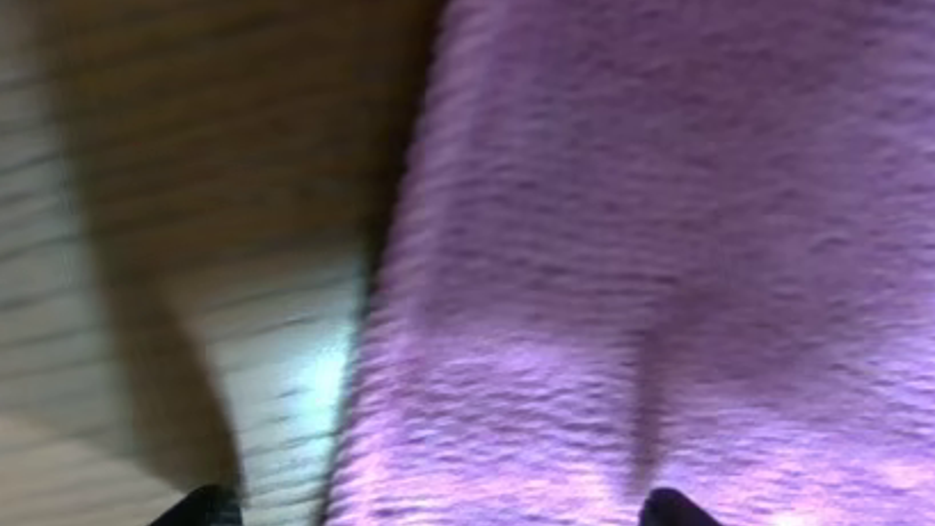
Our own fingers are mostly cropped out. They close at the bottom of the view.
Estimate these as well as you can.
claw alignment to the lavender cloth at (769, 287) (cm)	right 4; up 3
